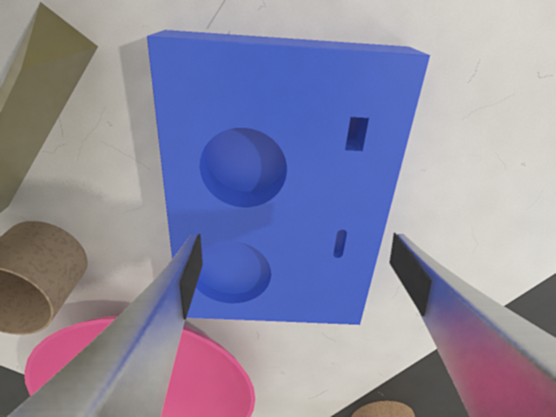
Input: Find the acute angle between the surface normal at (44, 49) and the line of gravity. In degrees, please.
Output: 90
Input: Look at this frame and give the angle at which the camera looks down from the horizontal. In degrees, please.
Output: 59
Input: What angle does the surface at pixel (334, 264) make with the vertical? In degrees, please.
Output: 90
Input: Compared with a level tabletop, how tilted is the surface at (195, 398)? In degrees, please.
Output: 21
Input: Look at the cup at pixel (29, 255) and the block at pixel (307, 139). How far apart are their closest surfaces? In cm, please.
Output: 6
